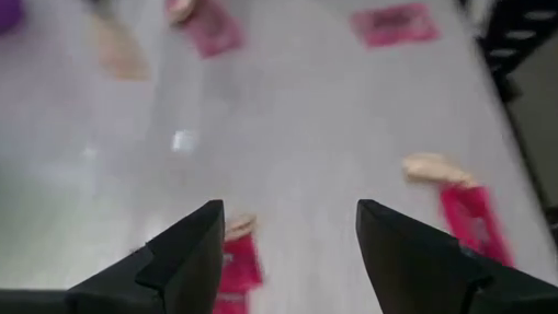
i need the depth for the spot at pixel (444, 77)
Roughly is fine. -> About 46cm
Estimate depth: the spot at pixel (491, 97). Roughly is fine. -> About 46cm
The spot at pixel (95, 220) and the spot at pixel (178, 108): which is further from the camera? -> The spot at pixel (178, 108)
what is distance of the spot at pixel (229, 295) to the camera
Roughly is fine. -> About 29cm
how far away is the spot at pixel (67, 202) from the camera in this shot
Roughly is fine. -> About 31cm
